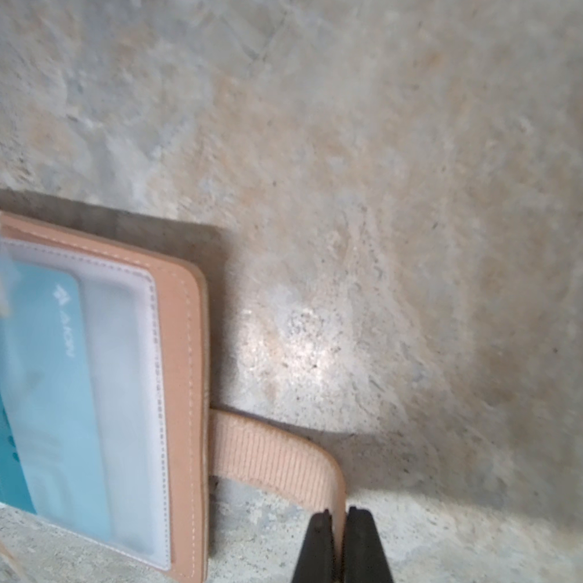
wrist camera: gripper needs up or down to point at the teal credit card at pixel 10,349?
A. up
B. down
=> A. up
How far should you strafe to line up with the teal credit card at pixel 10,349?
A. left: 10 centimeters
B. right: 10 centimeters
=> A. left: 10 centimeters
What is the remaining forward travel for the fingers to reach the teal credit card at pixel 10,349?
A. 4 centimeters
B. 7 centimeters
C. 2 centimeters
D. 1 centimeter
=> A. 4 centimeters
